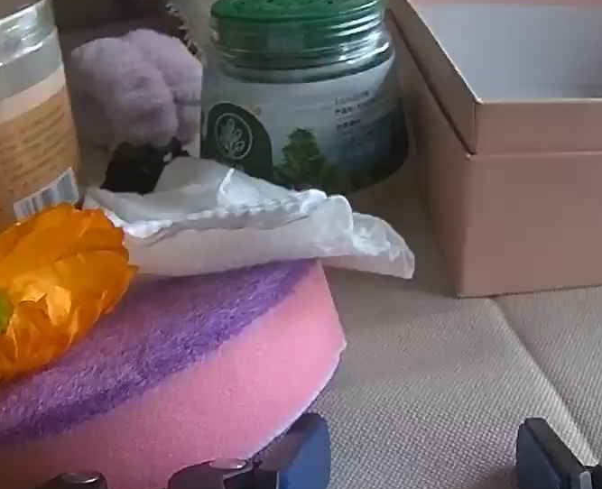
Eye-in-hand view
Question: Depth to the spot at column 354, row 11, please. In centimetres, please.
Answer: Somewhere near 23.3cm.

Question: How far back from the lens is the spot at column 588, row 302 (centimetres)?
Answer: 21.0cm from the camera.

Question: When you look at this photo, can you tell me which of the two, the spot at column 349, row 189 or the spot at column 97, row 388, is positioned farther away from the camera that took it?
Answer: The spot at column 349, row 189 is more distant.

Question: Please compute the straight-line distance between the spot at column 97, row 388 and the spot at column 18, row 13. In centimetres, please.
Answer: Roughly 14.4cm in a straight line.

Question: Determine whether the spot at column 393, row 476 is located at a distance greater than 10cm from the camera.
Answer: yes

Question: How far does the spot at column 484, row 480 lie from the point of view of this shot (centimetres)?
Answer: Maybe 15.7cm.

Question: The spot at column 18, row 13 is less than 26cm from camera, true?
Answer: yes

